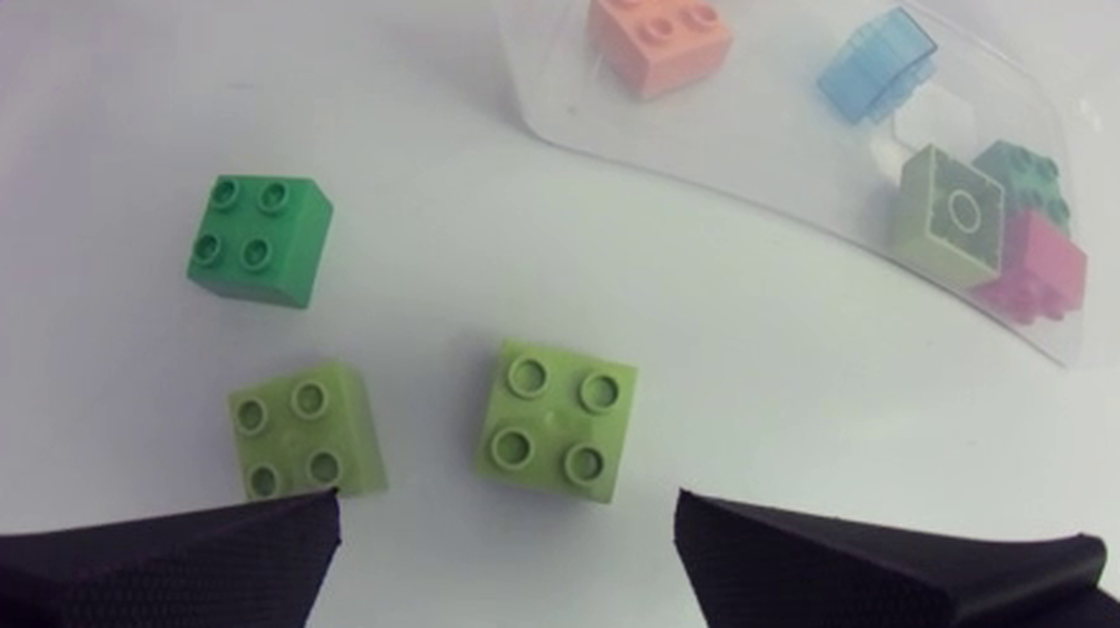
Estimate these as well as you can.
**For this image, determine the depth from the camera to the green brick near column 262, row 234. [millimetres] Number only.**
138

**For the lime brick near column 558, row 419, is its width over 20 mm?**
Yes

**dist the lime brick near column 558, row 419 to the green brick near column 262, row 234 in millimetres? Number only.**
89

